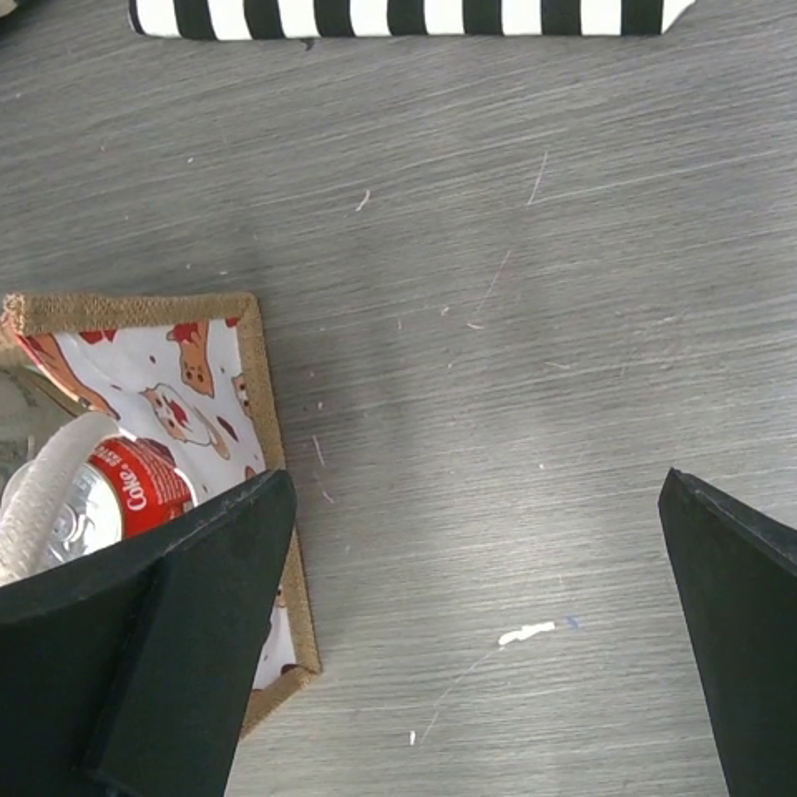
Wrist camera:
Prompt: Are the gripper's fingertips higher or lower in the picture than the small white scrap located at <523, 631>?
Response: In the picture, the gripper's fingertips appear higher than the small white scrap located at <523, 631>.

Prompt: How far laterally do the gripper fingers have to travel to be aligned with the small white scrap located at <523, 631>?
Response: 2.4cm to the right, approximately.

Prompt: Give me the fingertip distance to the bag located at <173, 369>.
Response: I'd put it at 19.3cm.

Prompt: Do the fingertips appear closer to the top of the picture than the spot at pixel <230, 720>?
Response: Yes.

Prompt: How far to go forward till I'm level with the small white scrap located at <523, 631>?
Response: That'd be 5.0cm.

